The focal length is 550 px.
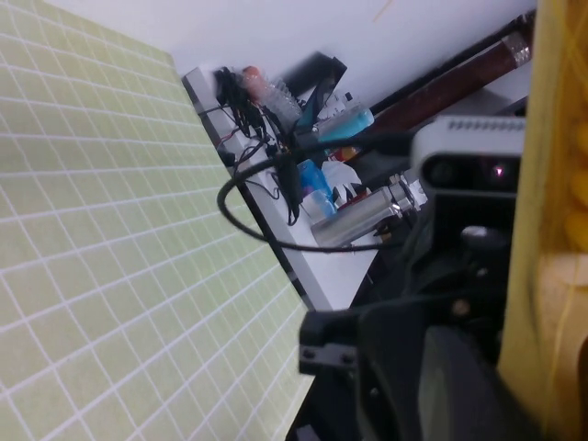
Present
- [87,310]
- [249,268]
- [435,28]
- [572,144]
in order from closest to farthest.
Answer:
1. [572,144]
2. [87,310]
3. [249,268]
4. [435,28]

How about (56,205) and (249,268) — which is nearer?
(56,205)

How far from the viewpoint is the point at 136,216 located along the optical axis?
61.7cm

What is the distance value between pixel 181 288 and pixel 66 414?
0.23 metres

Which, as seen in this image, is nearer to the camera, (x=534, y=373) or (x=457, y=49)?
(x=534, y=373)

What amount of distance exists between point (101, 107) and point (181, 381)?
0.35 meters

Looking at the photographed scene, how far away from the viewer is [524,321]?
8.8 centimetres

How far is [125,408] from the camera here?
17.77 inches

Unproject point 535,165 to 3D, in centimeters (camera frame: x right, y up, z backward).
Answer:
(3.7, 0.9, -8.5)

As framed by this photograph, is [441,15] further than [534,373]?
Yes

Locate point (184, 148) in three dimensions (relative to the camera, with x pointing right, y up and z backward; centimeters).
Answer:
(-15.9, 11.9, -82.9)

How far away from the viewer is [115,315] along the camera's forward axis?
0.50m

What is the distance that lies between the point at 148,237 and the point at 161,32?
437 millimetres

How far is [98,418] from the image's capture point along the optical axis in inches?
16.61

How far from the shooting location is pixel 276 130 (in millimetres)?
1252

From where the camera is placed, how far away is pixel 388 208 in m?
1.04

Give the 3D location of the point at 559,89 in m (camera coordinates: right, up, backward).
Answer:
(0.039, 0.020, -0.081)

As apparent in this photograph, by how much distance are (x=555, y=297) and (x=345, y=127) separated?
1330 mm

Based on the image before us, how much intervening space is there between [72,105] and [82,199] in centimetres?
13.7

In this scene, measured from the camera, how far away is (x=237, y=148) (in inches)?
41.33

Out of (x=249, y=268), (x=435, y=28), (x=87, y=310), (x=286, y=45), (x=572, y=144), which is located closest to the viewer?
(x=572, y=144)

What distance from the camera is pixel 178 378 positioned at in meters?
0.53

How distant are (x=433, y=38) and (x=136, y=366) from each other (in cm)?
140.6
